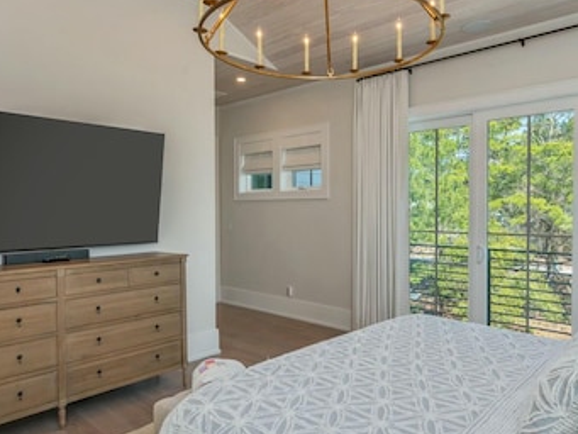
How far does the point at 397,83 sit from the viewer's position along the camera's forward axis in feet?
14.3

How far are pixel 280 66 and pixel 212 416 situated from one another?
3999mm

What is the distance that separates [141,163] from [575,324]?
3575 mm

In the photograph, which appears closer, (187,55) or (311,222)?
(187,55)

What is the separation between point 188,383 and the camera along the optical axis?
3.52m

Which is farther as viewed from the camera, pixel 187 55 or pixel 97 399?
pixel 187 55

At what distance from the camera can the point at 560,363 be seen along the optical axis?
1.35 m

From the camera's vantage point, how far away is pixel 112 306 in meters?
3.14

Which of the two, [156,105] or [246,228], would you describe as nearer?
[156,105]

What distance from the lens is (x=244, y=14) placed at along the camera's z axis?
397cm

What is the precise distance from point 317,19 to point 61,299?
2.85 metres

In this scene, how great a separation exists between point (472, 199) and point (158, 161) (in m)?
2.69

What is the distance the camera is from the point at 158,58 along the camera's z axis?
3760 millimetres

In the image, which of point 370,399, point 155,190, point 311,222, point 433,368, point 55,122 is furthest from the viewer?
point 311,222

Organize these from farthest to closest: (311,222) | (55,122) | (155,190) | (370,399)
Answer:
(311,222), (155,190), (55,122), (370,399)

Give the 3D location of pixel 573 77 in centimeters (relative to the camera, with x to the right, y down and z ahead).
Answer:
(219, -107, 335)

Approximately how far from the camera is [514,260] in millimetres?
3771

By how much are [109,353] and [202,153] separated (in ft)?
5.86

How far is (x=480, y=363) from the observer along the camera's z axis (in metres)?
1.90

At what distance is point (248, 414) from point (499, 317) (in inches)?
123

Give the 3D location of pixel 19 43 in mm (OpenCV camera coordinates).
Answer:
(-1778, -1157, 3100)

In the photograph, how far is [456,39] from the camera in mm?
3865

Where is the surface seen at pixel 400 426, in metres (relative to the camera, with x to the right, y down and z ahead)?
(0.34, 0.63, 1.38)
